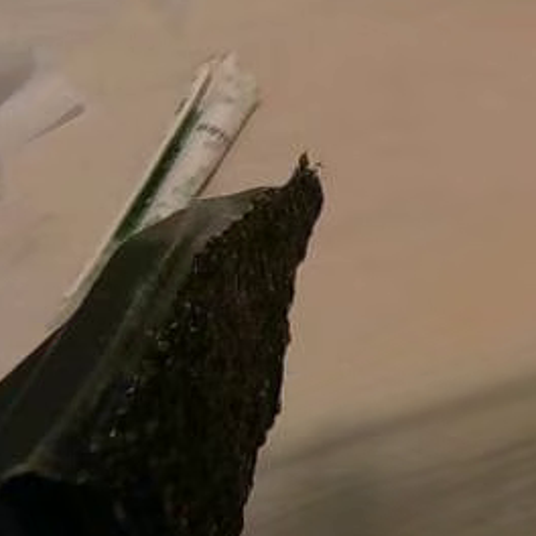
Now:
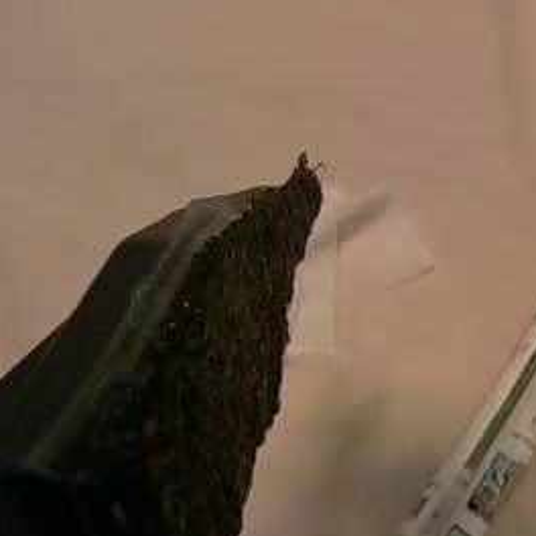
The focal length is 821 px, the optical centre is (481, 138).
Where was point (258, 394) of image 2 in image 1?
on the gripper
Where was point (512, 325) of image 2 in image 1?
[158, 132]
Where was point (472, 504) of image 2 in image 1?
hidden
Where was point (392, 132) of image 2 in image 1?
[38, 9]
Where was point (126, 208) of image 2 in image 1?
out of view
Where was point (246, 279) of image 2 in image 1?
on the gripper
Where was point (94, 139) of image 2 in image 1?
out of view
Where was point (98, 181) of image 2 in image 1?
out of view
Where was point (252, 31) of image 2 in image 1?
out of view
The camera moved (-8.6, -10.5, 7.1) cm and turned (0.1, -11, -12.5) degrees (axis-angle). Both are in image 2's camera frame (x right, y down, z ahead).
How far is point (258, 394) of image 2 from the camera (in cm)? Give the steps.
Match in image 1: it moves with the camera, so can't triangulate
Depth by eye: about 8.9 cm
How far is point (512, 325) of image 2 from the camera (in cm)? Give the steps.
Match in image 1: (158, 132)
Lens distortion: small
Without the rotation = (158, 132) rotated by (-0.1, 11, 12.5) degrees = (336, 84)
Disparity in y = 84 - 325 = -241 px
Pixels from centre = 84 - 138 = -54 px
Depth = (focal length * move down - pixels from centre * move ahead) / disparity = (821 * (-10.5) - (-54) * 7.1) / (-241) = (-8620.5 - (-383.4)) / (-241) = -8237.1 / (-241) = 34.2 cm
